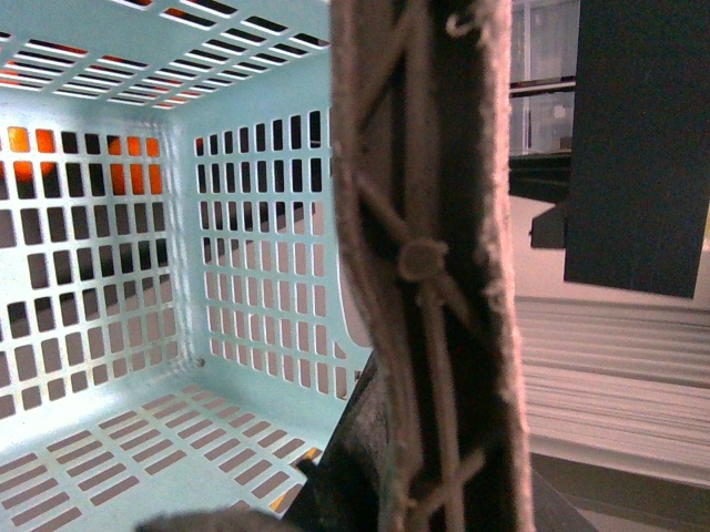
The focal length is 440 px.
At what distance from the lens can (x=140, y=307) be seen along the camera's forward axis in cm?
35.0

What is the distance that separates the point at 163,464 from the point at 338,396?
4.67 inches

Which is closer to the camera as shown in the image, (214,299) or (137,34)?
(137,34)

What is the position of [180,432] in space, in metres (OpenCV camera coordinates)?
(-0.124, 0.114, 0.312)

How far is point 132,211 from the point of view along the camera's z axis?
1.073ft

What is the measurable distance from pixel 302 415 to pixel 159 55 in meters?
0.235

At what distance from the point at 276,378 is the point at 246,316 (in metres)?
0.051

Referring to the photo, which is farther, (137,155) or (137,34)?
(137,155)

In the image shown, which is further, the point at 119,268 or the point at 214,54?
the point at 119,268

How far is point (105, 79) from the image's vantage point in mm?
244

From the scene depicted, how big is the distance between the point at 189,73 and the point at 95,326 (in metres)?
0.193

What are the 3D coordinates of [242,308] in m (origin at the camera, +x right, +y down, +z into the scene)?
(-0.084, 0.028, 0.332)

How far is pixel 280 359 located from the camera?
12.48 inches

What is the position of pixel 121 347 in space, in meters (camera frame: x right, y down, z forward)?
(-0.180, 0.058, 0.339)

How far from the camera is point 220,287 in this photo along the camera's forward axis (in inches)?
13.40

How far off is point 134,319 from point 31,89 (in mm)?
173

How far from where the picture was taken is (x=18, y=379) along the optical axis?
28.0 cm

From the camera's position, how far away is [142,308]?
0.351 m

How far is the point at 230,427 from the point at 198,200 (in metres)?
0.171

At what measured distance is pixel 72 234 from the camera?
297 millimetres

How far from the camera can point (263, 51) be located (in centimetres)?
22.7
